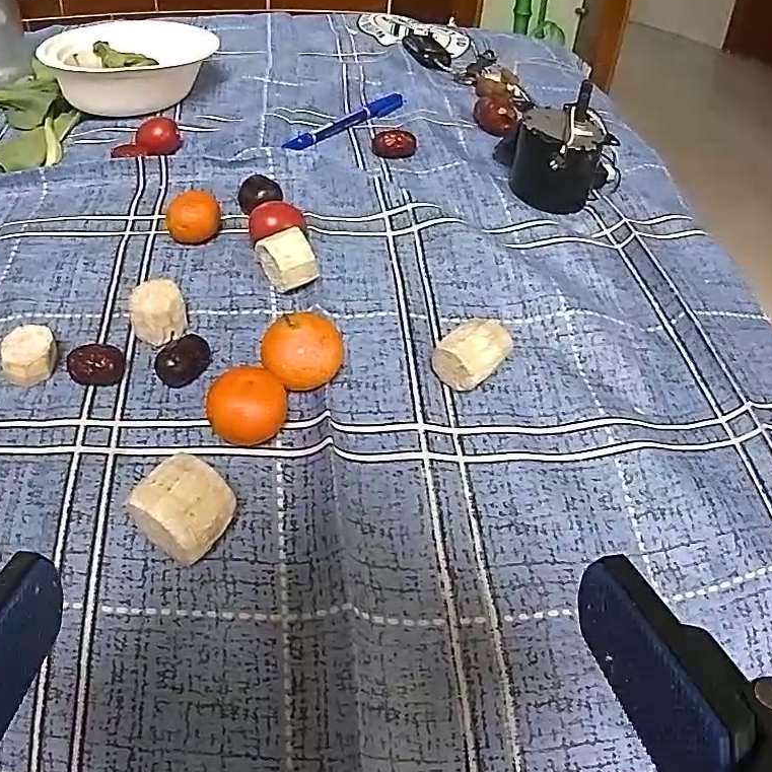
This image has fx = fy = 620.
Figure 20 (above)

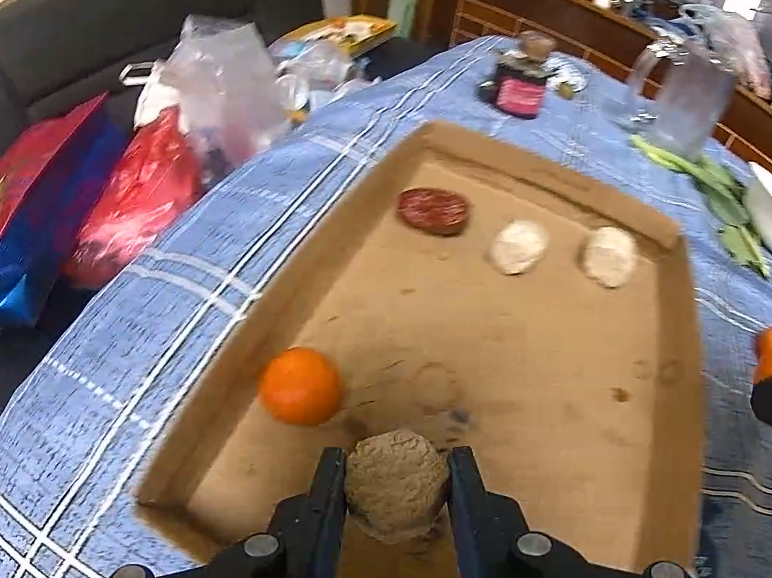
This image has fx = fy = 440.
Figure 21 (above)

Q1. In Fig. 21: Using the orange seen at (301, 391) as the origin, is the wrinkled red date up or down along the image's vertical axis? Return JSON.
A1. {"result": "up"}

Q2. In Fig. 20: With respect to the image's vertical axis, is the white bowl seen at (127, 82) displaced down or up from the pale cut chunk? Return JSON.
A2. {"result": "up"}

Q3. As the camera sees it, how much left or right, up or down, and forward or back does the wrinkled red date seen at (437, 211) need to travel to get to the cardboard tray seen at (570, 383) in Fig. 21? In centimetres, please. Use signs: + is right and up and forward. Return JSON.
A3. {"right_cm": 6.6, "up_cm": -9.8, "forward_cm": -3.2}

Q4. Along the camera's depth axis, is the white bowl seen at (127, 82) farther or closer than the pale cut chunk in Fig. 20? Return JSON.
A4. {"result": "farther"}

